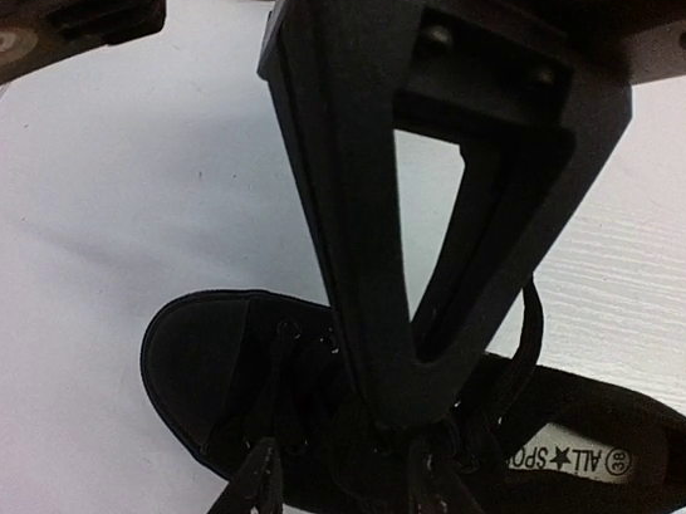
(1) If the gripper were to line up with the shoe at (563, 455), would it shift left or right? Answer in a sentence.
Solution: The lateral correction needed for the shoe at (563, 455) is to the right.
(2) The shoe at (563, 455): how far in front of the fingers, along the direction the hand points? Measure in cm. Answer in a sentence.
Solution: The gripper's remaining advance to be level with the shoe at (563, 455) is 3.2cm.
(3) quick one: wrist camera frame, up or down for the fingers to point at the shoe at (563, 455)
Answer in a sentence.
Solution: For the fingers to point right at the shoe at (563, 455), the wrist-cam view says move down.
